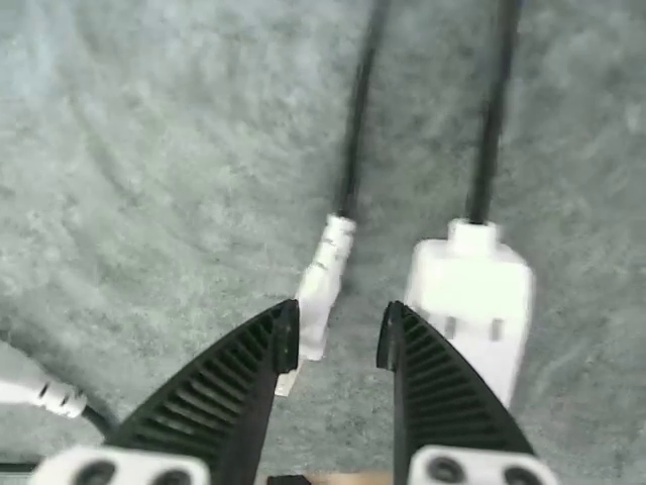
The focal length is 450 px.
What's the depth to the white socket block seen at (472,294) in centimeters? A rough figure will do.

12 centimeters

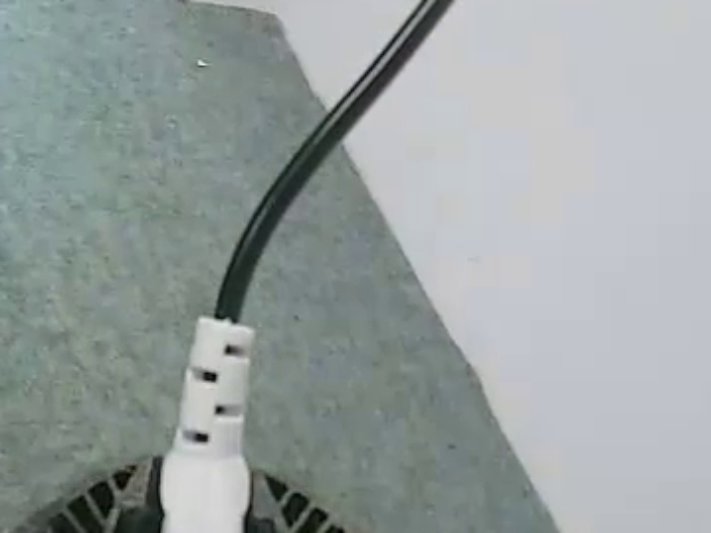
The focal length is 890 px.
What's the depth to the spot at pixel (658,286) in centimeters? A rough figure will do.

54 centimeters

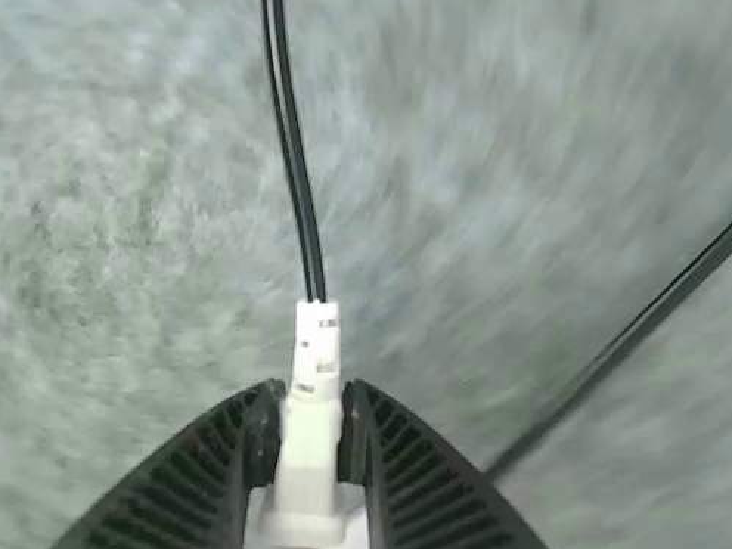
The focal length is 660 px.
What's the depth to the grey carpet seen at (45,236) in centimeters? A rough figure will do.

14 centimeters

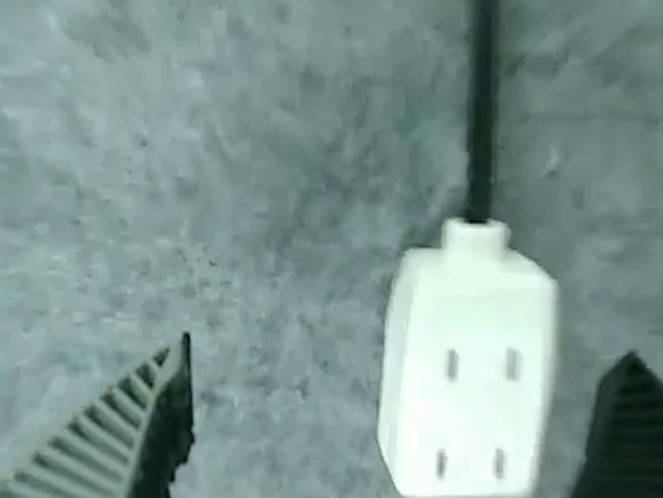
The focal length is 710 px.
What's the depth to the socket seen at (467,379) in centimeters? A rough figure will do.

15 centimeters

